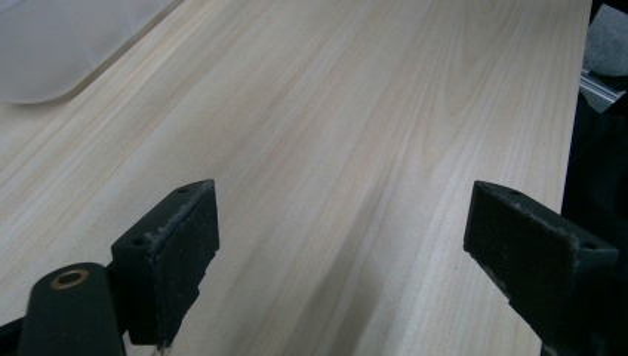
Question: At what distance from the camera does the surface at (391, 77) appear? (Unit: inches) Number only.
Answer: 7.0

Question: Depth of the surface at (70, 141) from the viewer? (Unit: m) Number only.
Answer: 0.136

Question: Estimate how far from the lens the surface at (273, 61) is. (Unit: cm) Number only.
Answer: 16.9

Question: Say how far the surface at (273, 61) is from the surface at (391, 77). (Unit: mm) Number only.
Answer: 65

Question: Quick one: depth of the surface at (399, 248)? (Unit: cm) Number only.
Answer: 13.9

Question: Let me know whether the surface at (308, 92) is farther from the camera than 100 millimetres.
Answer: Yes

